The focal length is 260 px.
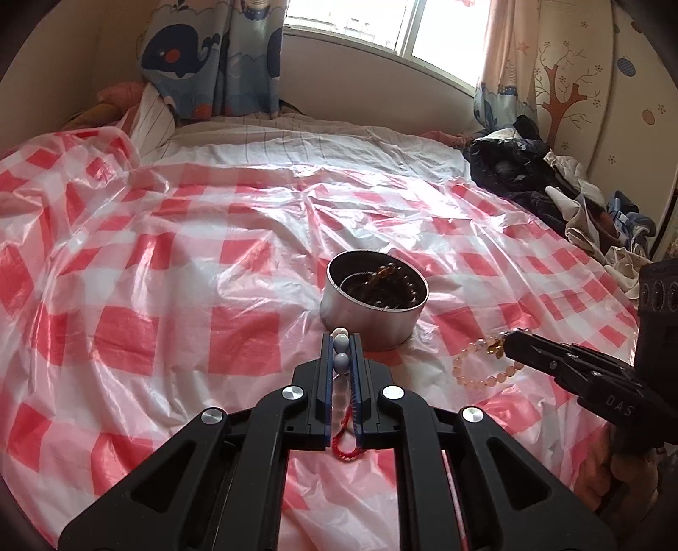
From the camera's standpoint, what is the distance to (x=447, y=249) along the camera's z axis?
375 millimetres

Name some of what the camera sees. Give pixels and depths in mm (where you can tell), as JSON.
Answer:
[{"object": "red-and-white checked plastic sheet", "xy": [169, 297], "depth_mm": 197}, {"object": "white bead bracelet", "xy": [342, 363]}, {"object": "round metal tin", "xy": [372, 309], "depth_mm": 205}]

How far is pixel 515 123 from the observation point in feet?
2.795

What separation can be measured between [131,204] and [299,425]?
45.1 cm

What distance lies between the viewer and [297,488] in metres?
0.117

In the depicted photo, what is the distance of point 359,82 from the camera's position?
0.903 meters

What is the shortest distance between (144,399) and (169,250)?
0.154 meters

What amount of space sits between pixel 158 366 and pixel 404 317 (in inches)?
8.02

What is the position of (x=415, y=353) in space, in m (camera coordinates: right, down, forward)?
(0.073, 0.072, 0.229)

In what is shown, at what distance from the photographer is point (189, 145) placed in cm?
58.0

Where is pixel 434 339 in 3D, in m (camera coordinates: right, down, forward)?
(0.098, 0.064, 0.244)

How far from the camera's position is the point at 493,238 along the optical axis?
443mm

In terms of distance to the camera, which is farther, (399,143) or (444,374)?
(399,143)

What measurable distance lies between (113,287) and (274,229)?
199 millimetres

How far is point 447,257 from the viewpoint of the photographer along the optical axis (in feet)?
1.171

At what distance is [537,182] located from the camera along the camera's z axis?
2.030 ft

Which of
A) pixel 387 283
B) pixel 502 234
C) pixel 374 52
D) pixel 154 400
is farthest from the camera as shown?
pixel 374 52

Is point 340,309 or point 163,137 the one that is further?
point 163,137
